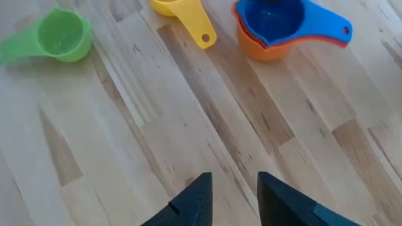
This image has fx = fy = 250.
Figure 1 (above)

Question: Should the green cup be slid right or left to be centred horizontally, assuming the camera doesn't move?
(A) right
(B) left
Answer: A

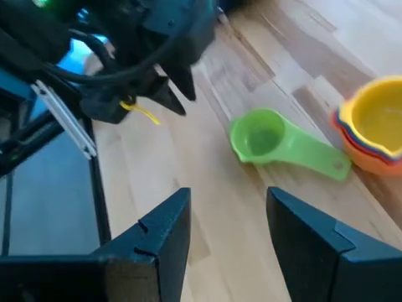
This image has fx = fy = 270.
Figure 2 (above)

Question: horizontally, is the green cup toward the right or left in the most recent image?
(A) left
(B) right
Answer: B

